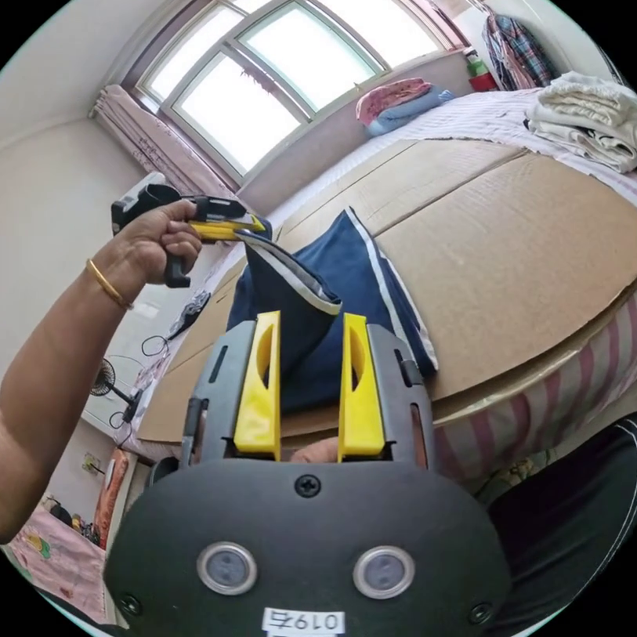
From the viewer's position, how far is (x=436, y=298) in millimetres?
241

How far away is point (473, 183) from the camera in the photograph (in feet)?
1.01

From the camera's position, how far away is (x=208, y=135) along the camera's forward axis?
2.35 metres

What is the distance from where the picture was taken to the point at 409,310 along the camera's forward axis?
0.24 m

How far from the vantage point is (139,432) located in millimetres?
693

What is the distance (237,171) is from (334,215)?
2972 mm

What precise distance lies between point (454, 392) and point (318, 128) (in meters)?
3.19

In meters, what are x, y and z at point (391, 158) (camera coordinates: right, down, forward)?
(0.338, -0.716, 0.815)

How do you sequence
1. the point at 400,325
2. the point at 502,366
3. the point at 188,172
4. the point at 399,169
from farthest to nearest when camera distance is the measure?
the point at 188,172 > the point at 399,169 > the point at 400,325 > the point at 502,366

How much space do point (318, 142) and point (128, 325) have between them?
2989 millimetres

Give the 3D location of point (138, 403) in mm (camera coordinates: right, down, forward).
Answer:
(-1094, 524, 1008)

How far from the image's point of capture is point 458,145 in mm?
456

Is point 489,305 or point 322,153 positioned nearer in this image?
point 489,305

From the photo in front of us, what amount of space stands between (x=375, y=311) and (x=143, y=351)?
1962 millimetres

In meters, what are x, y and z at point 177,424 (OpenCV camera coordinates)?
(-0.390, 0.297, 0.496)

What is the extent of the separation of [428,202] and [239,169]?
338.9 centimetres

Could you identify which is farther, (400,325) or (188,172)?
(188,172)

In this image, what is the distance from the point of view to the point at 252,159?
2650mm

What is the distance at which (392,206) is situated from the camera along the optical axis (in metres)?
0.47

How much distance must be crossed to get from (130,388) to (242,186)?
288.9 centimetres

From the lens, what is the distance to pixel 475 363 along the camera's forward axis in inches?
6.68

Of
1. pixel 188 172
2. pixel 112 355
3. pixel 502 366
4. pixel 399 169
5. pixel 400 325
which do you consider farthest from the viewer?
pixel 188 172

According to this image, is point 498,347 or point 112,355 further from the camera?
point 112,355
